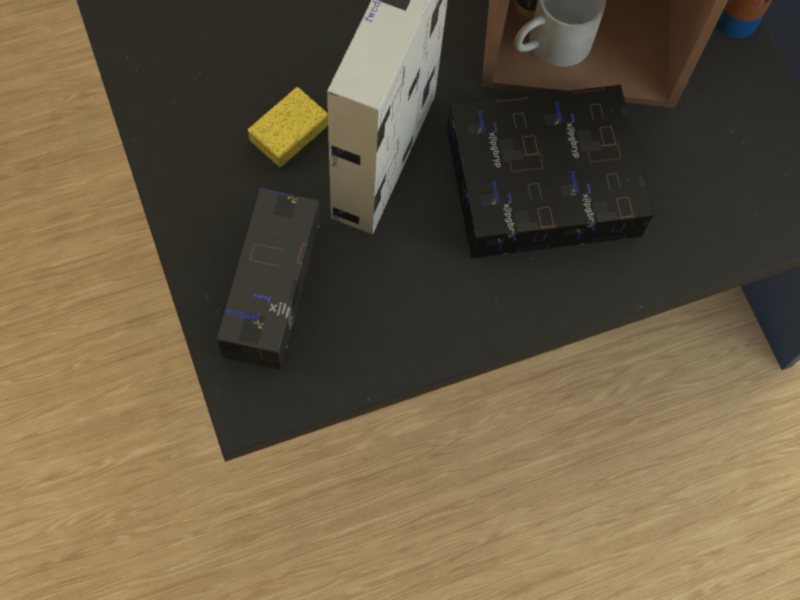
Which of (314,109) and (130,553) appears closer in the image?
(314,109)

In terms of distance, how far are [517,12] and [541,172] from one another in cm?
26.3

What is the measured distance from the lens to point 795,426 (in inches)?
82.35

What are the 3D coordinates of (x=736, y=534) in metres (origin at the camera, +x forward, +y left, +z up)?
(2.022, -0.553, -0.385)

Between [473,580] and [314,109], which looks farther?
[473,580]

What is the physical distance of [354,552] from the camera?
1.986m

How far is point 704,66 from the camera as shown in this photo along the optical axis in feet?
5.252

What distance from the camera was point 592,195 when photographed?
4.778 feet

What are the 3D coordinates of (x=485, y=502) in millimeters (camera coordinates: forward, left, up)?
(2024, -141, -333)

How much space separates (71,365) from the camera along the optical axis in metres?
2.079

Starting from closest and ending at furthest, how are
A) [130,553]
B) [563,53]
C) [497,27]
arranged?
[497,27] → [563,53] → [130,553]

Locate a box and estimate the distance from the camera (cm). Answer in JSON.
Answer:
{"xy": [381, 104], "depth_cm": 121.8}

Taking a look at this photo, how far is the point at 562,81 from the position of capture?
5.150 feet

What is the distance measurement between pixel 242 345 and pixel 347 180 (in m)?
0.219

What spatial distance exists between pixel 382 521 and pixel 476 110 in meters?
0.793

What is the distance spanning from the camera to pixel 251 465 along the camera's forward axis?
2030 millimetres

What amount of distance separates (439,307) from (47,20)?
1.232m

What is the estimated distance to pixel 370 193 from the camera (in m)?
1.394
